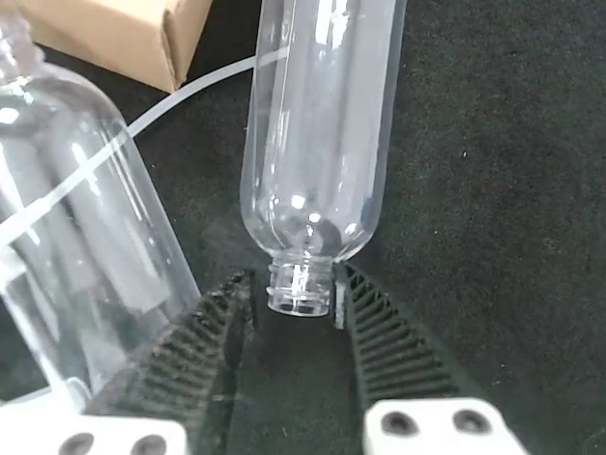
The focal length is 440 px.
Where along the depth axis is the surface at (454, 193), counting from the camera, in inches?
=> Estimated at 6.4 inches.
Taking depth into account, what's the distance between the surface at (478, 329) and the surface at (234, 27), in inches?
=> About 5.6 inches, straight-line.
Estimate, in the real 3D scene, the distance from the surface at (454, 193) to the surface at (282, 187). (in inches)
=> Best guess: 3.0 inches.
